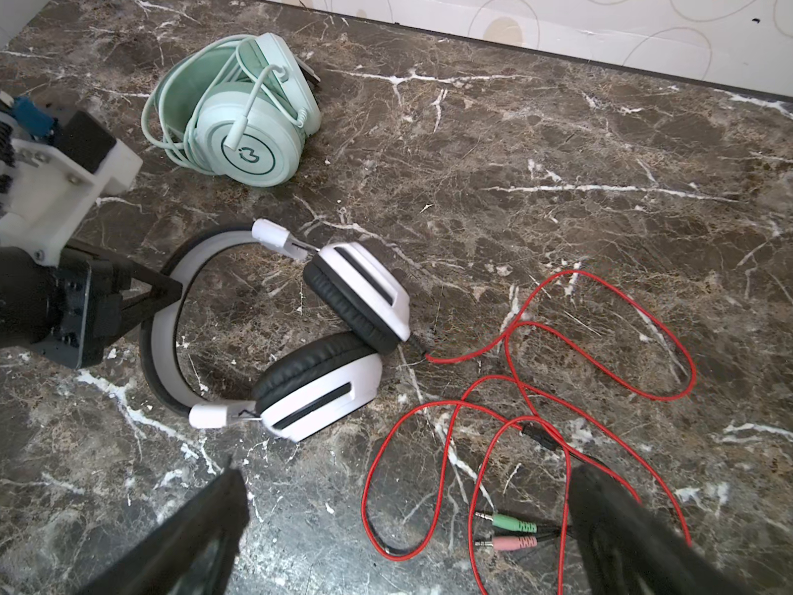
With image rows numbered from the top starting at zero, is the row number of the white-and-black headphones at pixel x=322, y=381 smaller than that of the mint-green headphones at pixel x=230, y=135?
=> no
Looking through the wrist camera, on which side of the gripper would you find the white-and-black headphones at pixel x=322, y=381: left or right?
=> left
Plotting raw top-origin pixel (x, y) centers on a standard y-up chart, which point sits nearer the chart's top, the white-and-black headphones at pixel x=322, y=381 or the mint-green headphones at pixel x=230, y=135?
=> the white-and-black headphones
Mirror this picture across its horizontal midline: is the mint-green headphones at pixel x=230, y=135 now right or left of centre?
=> left
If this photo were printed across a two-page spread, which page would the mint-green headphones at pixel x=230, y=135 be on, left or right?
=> left
